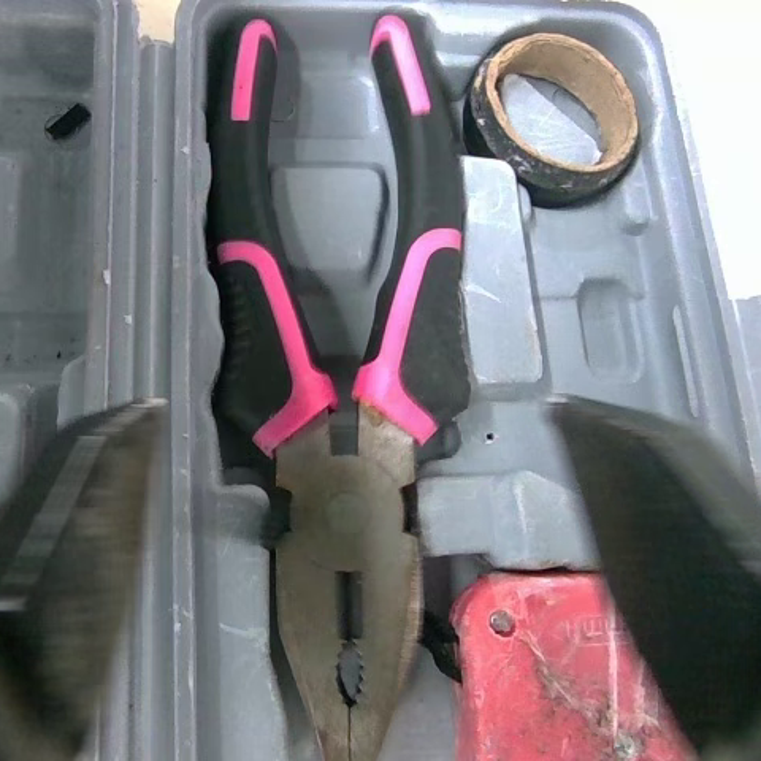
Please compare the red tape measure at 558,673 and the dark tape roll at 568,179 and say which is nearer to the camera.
the red tape measure
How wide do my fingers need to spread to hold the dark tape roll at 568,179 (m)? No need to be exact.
0.04 meters
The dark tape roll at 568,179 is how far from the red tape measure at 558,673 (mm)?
106 millimeters
